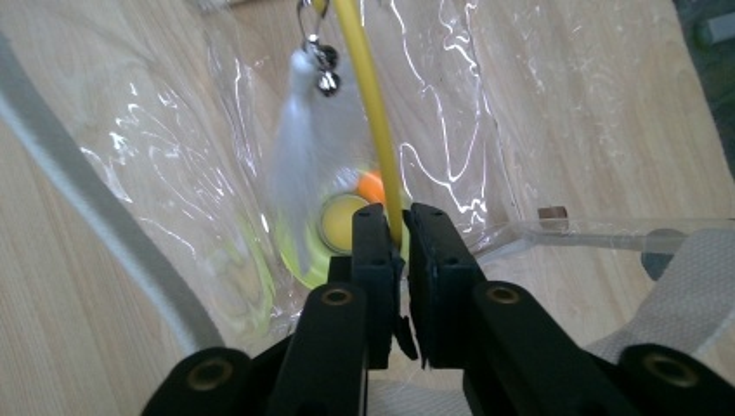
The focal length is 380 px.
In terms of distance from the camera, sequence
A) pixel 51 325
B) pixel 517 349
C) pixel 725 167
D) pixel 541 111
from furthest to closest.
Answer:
pixel 725 167 > pixel 541 111 > pixel 51 325 > pixel 517 349

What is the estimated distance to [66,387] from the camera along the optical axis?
25.1 cm

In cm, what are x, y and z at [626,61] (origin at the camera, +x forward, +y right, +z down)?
(31.3, 21.7, -12.2)

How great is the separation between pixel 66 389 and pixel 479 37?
1.277 feet

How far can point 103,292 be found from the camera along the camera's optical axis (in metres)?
0.255

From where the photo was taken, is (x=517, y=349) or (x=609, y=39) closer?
(x=517, y=349)

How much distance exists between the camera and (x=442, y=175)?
0.289 m

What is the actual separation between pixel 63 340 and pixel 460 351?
28.8 centimetres

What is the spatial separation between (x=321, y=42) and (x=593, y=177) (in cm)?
24.2

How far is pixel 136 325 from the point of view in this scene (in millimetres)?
257

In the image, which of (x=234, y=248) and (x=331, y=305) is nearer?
(x=331, y=305)

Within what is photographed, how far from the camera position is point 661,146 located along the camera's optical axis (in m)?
0.315

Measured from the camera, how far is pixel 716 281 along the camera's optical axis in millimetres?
105

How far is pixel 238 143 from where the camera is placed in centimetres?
27.1

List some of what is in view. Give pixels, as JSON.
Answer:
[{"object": "thin yellow wand", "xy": [373, 104]}]

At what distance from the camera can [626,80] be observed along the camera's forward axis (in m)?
0.312

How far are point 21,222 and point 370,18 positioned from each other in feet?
0.924

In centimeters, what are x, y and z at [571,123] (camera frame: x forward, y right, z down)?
(30.4, 16.6, -6.8)
